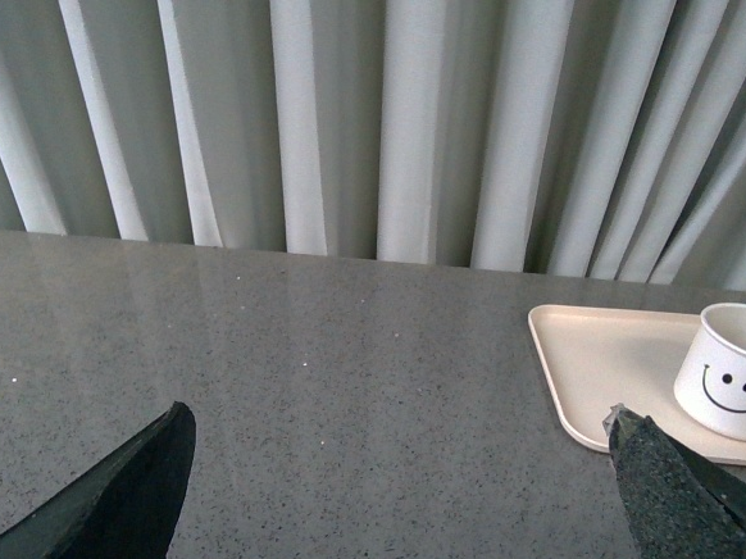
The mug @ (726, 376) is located 419 mm from the end effector's fingertips.
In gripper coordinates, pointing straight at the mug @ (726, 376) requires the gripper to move down.
